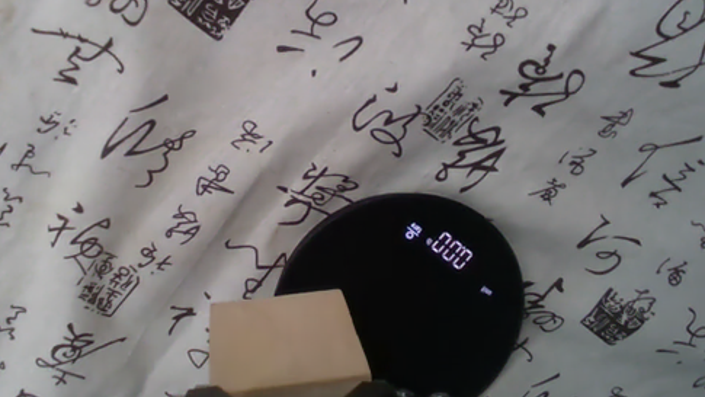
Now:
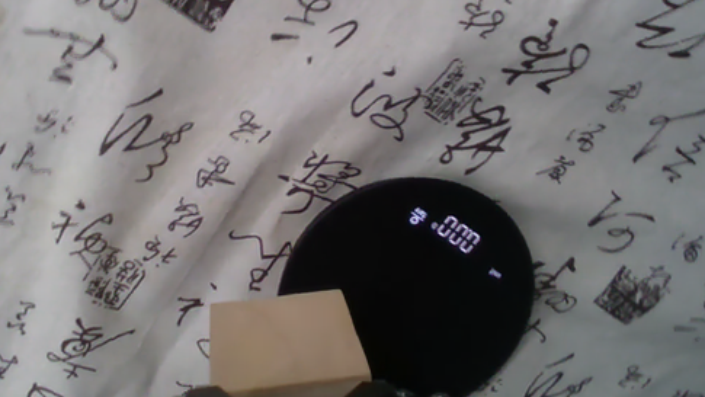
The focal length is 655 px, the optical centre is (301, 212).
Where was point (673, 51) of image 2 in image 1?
[664, 81]
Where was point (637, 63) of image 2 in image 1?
[629, 90]
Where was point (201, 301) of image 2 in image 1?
[194, 310]
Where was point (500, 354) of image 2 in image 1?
[489, 371]
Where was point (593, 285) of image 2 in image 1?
[580, 306]
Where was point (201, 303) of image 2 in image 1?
[193, 312]
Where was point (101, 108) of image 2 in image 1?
[104, 112]
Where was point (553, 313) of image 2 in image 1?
[540, 332]
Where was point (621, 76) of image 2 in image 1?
[613, 102]
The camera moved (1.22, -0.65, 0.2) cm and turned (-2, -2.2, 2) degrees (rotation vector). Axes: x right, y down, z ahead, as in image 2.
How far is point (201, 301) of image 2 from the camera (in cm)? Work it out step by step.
In image 1: (194, 310)
Lens distortion: small
Without the rotation = (194, 310) rotated by (2, 2.2, -2) degrees = (223, 289)
Shift in x = 223 − 201 = 22 px
Pixels from centre = 223 − 301 = -78 px
Depth = (focal length × move right − pixels from centre × move ahead) / shift = (655 × 1.22 − (-78) × 0.2) / 22 = (799.1 − (-15.6)) / 22 = 814.7 / 22 = 37.0 cm
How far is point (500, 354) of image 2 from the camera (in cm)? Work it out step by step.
In image 1: (489, 371)
Lens distortion: small
Without the rotation = (489, 371) rotated by (2, 2.2, -2) degrees = (520, 342)
Shift in x = 520 − 500 = 20 px
Pixels from centre = 520 − 301 = 219 px
Depth = (focal length × move right − pixels from centre × move ahead) / shift = (655 × 1.22 − 219 × 0.2) / 20 = (799.1 − 43.8) / 20 = 755.3 / 20 = 37.8 cm
